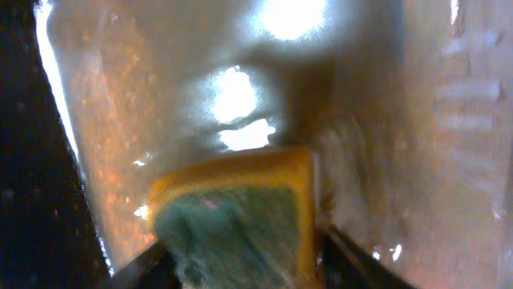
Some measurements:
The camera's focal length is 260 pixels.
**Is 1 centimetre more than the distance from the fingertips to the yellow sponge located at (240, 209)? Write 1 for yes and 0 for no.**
0

